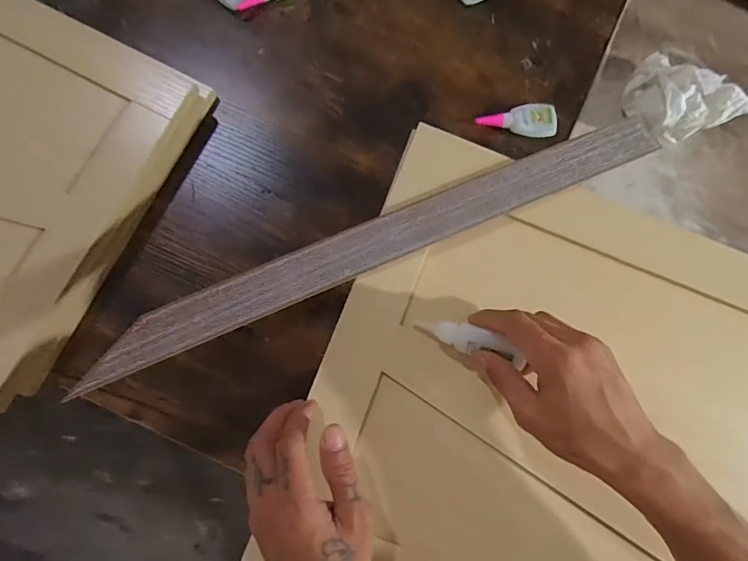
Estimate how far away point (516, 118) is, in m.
0.536
